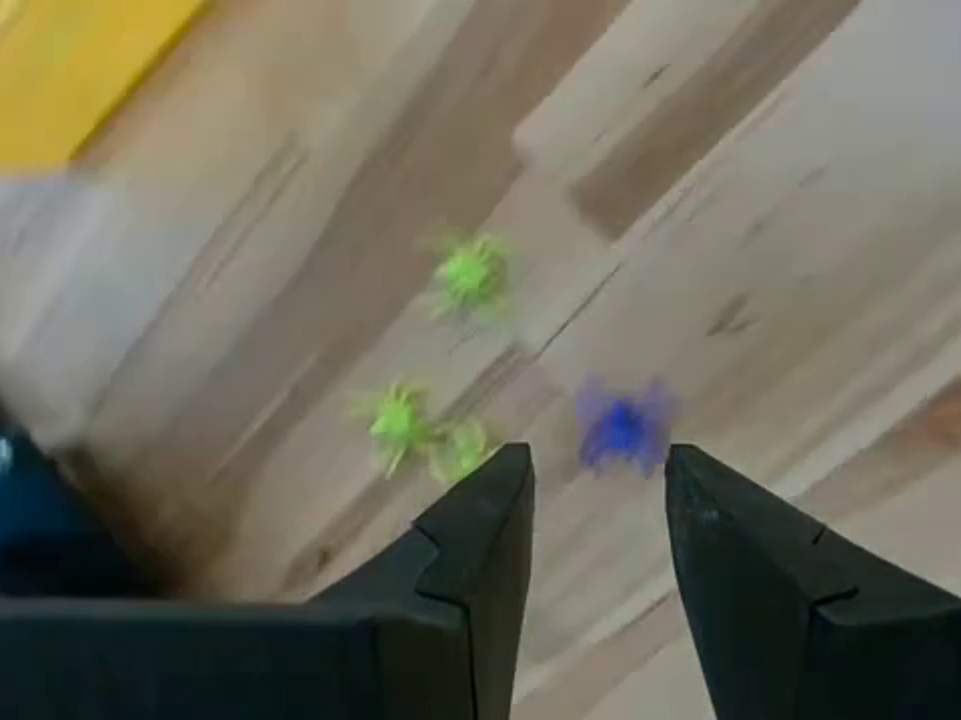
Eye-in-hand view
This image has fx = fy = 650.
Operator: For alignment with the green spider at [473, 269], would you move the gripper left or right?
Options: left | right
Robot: left
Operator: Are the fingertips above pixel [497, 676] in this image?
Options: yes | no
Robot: yes
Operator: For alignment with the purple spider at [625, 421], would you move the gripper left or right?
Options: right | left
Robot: right
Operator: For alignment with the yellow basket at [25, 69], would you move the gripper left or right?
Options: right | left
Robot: left
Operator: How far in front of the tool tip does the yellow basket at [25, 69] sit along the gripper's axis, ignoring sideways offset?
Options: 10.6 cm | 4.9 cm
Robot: 10.6 cm
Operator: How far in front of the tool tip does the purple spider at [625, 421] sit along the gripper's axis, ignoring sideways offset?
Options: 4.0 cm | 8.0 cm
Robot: 8.0 cm
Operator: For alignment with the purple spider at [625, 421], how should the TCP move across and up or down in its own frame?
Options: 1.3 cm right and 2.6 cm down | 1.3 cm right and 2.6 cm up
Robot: 1.3 cm right and 2.6 cm down
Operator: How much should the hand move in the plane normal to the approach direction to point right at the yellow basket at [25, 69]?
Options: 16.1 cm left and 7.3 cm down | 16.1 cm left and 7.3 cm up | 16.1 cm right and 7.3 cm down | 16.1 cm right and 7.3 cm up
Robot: 16.1 cm left and 7.3 cm up
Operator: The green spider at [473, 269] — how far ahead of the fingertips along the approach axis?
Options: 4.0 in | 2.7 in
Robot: 4.0 in
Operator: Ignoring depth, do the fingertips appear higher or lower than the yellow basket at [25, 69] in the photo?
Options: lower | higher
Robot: lower
